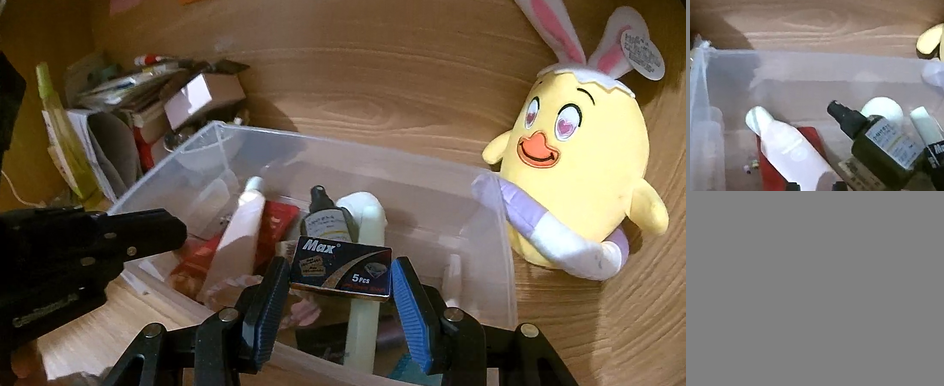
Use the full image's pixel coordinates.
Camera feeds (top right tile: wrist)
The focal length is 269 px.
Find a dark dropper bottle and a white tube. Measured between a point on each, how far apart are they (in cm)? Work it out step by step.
Dark dropper bottle: pixel (880, 146), depth ≈ 19.8 cm
White tube: pixel (793, 155), depth ≈ 19.3 cm
Difference across the image ≈ 6.5 cm
Depth difference = 19.8 - 19.3 = 0.5 cm
Distance = sqrt(difference across the image^2 + depth difference^2) = sqrt(6.5^2 + 0.5^2) = 6.5 cm
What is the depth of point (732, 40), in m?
0.275
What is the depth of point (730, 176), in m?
0.197
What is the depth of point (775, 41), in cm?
29.5
